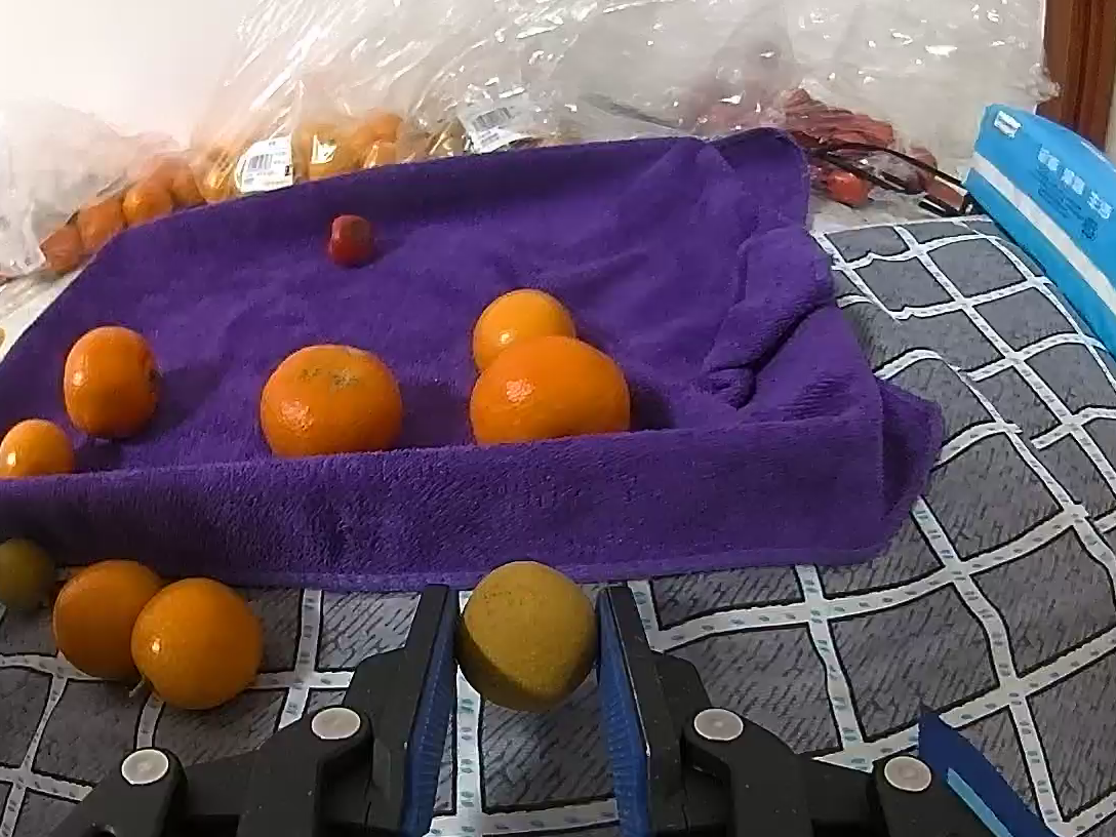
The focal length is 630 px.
[request] Is the small greenish fruit near x=23, y=572 found to the left or right of the purple towel near x=597, y=260 in this wrist-cam image?
[reply] Left.
[request] Which way, up or down in the image, would the purple towel near x=597, y=260 have to slide to end up at the yellow-green citrus near x=528, y=649?
[reply] Down.
[request] Someone wants to drag the purple towel near x=597, y=260 to the small red fruit near x=348, y=239. Do they drag it right or left in the picture?
[reply] Left.
[request] To end up at the small greenish fruit near x=23, y=572, should the yellow-green citrus near x=528, y=649 be nudged left or right?
[reply] Left.
[request] Given a 5 cm finger opening, is the yellow-green citrus near x=528, y=649 too wide?
[reply] No.
[request] If the robot picked up the yellow-green citrus near x=528, y=649 and set it down at the small red fruit near x=348, y=239, would the object move farther from the camera or closer to the camera?
[reply] Farther.
[request] To be placed on the small greenish fruit near x=23, y=572, does the small red fruit near x=348, y=239 have to go down or up in the frame?
[reply] Down.
[request] So to get the purple towel near x=597, y=260 to the yellow-green citrus near x=528, y=649, are we moving it closer to the camera or farther from the camera?
[reply] Closer.
